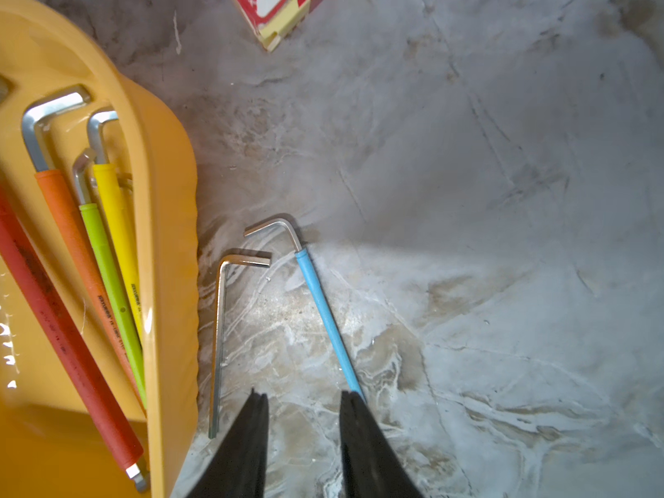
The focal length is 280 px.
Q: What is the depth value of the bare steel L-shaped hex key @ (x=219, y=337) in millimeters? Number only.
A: 173
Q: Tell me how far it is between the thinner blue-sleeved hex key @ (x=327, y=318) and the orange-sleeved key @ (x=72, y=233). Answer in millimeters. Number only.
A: 155
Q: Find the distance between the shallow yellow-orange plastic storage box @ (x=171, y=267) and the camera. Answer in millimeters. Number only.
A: 114
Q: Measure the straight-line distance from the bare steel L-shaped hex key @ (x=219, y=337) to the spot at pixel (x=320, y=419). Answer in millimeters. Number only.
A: 86
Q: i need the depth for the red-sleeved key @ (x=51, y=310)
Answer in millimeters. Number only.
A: 147
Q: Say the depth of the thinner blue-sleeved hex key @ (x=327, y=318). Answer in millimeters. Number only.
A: 169
